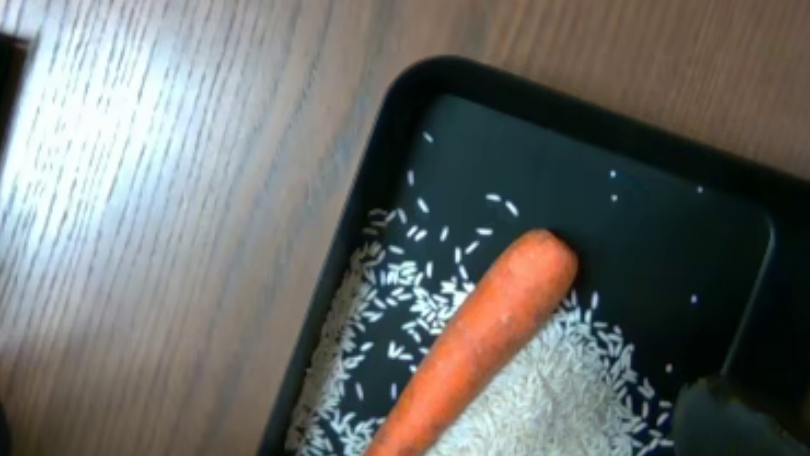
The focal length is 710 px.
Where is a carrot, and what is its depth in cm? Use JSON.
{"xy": [500, 318], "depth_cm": 28.0}
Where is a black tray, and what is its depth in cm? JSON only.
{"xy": [719, 244], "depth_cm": 29.8}
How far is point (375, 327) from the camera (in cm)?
30.6
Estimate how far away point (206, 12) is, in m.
0.31
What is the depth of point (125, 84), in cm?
31.1
